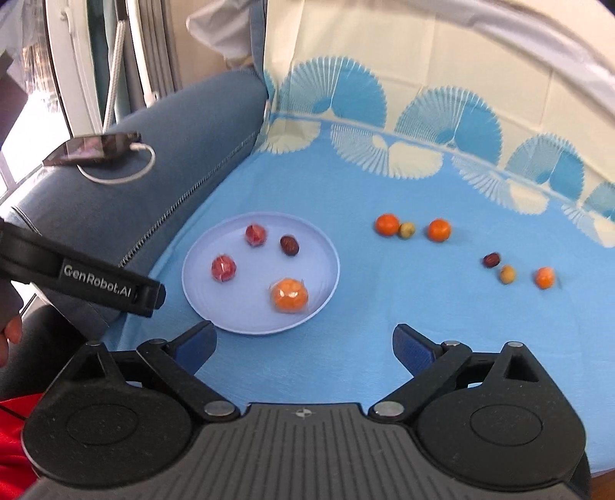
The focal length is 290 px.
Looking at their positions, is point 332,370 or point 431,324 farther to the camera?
point 431,324

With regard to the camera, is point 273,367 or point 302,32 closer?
point 273,367

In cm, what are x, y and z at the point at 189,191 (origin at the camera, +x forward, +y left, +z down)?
(44.3, 19.3, -11.2)

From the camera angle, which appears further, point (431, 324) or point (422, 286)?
point (422, 286)

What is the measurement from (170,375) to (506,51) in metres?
0.801

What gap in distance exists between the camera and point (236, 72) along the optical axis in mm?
617

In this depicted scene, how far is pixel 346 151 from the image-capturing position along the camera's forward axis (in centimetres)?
61.9

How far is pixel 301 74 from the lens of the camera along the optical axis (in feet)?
1.941

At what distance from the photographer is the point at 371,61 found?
1.778 ft

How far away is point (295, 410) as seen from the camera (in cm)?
5.8

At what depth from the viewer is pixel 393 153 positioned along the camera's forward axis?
61.5cm

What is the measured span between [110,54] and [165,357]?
3.191 ft

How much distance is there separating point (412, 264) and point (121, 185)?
41.6cm

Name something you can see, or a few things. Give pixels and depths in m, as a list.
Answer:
- small orange (544, 278): 0.351 m
- plate (199, 292): 0.347 m
- yellowish fruit (507, 274): 0.361 m
- loose date (490, 260): 0.387 m

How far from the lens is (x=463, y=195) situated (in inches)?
20.55

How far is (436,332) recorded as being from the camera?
322 millimetres

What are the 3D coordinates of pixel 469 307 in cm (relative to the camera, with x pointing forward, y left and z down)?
(34.5, -22.5, 6.7)

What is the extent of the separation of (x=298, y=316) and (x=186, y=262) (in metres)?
0.163
